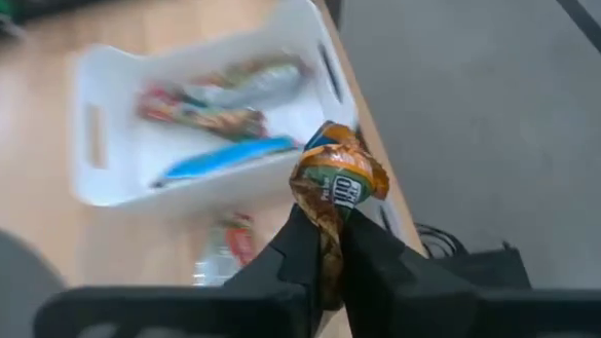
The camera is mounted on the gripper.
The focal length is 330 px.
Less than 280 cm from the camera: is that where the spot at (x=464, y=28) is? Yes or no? Yes
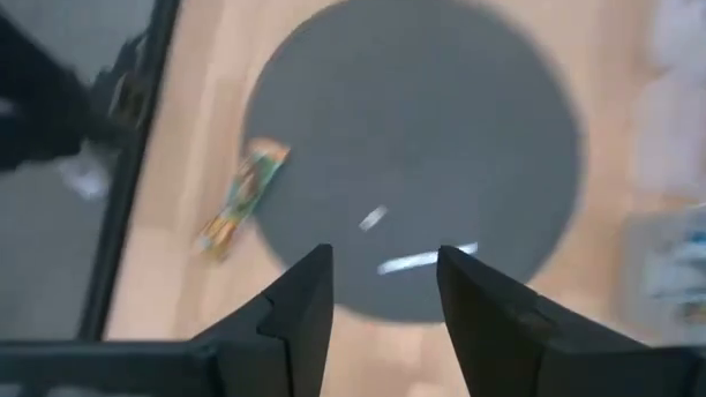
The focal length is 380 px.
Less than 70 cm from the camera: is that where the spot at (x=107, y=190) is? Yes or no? Yes
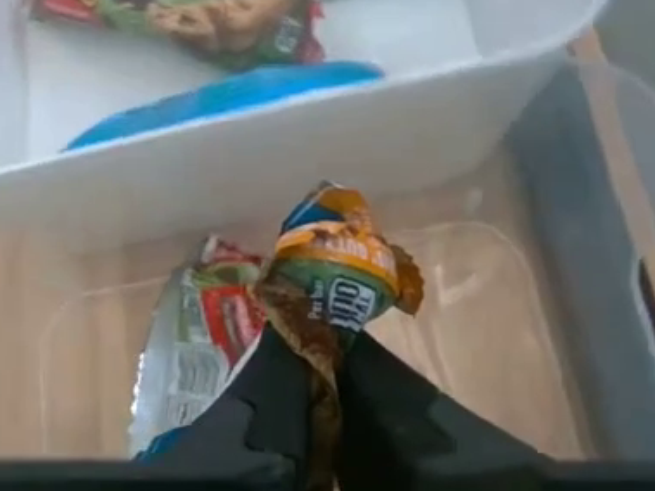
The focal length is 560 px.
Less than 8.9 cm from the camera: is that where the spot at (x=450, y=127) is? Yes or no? No
